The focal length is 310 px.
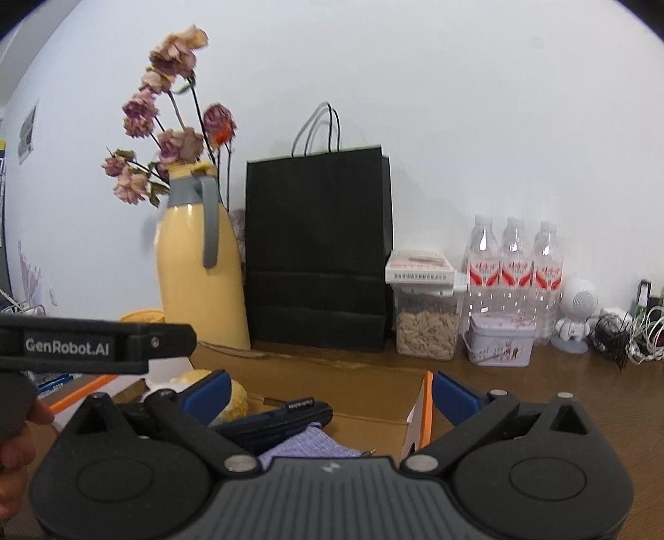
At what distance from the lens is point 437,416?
0.32m

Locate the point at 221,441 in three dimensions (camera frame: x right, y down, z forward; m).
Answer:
(-0.026, 0.033, 0.063)

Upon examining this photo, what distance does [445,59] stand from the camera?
42.7 centimetres

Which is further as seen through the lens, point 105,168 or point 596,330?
point 105,168

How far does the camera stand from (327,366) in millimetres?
321

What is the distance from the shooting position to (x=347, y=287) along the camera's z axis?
489 mm

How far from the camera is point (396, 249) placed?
1.850ft

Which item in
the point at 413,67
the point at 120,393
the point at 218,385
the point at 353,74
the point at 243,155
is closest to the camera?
the point at 218,385

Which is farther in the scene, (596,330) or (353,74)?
(353,74)

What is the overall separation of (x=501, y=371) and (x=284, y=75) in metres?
0.69

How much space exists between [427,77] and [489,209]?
11.00 inches

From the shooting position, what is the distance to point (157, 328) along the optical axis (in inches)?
5.30

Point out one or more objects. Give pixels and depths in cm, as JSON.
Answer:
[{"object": "lilac knitted cloth", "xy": [307, 445], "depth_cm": 17.7}, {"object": "pouch", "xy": [282, 420], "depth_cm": 22.7}]

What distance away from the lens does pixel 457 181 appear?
0.50m

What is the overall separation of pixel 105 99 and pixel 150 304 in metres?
0.78

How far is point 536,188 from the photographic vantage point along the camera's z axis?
44.9 centimetres

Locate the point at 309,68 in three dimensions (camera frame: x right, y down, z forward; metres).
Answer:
(-0.049, -0.480, 0.508)

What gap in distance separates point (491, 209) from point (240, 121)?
551 millimetres
